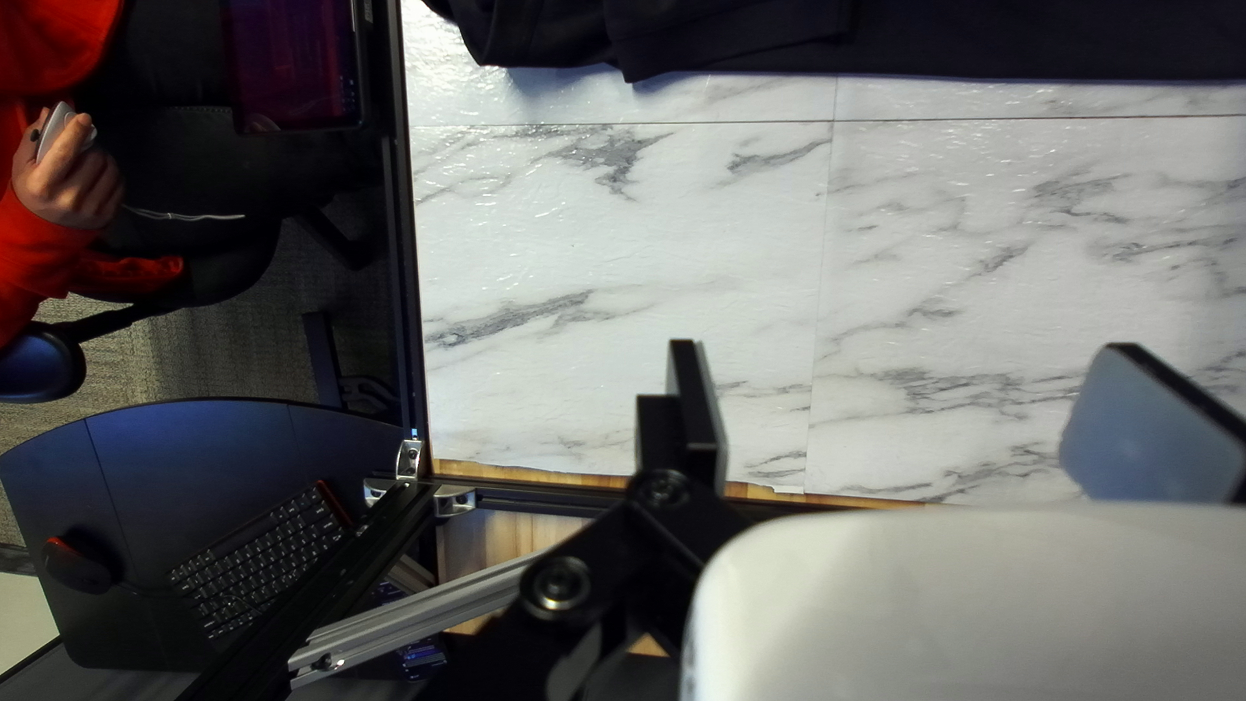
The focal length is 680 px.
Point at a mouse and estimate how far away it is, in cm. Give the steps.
Location: (78, 566)
Edge pixels: (42, 549), (107, 590)
Apparent size = √((107 − 42)² + (590 − 549)²) = 77 px
True size ≈ 9.8 cm
Depth = focal length × true size / apparent size = 680 × 9.8 / 77 = 86.5 cm
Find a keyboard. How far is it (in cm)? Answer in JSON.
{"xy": [260, 559], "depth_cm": 86.3}
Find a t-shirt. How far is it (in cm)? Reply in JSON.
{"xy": [740, 32], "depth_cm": 44.6}
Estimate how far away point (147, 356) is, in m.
1.618
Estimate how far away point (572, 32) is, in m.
0.449
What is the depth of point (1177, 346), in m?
0.462
